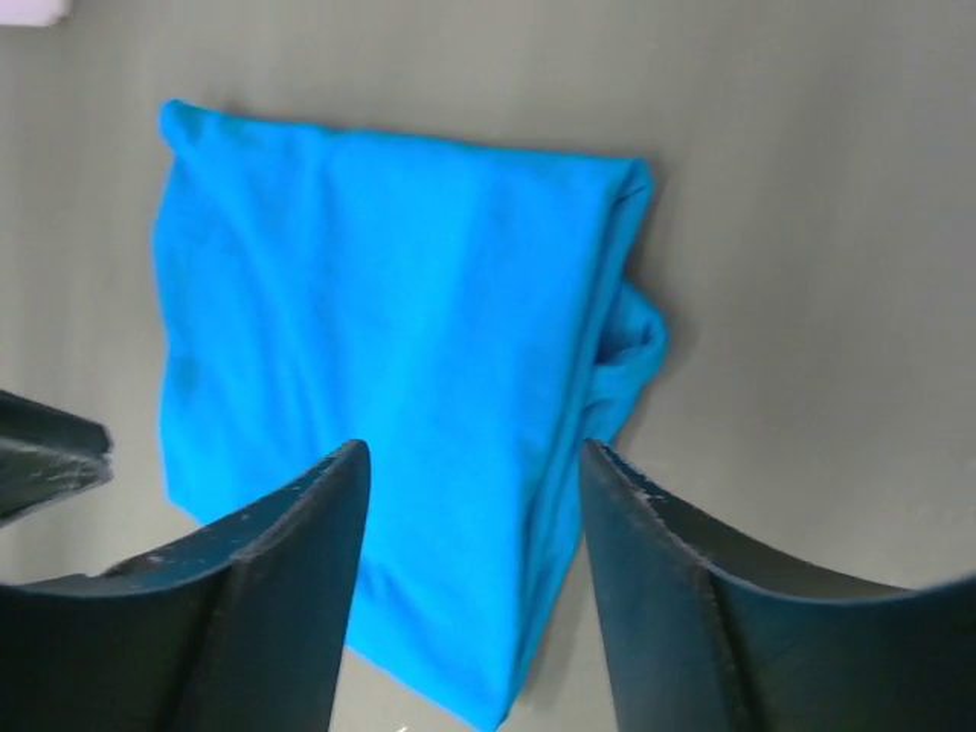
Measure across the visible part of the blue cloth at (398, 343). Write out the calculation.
Real size ≈ 20.4 cm
Opposite edges: (360, 651), (425, 138)
Size in pixels = √((425 − 360)² + (651 − 138)²) = 517 px
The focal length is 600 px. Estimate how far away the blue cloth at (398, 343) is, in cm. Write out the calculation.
Depth = focal length × real size ÷ size in pixels = 600 × 20.4 ÷ 517 = 23.7 cm
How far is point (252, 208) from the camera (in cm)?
25.3
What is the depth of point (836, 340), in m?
0.171
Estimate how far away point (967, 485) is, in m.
0.160
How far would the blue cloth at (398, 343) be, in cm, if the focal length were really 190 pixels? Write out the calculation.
Depth = focal length × real size ÷ size in pixels = 190 × 20.4 ÷ 517 = 7.5 cm
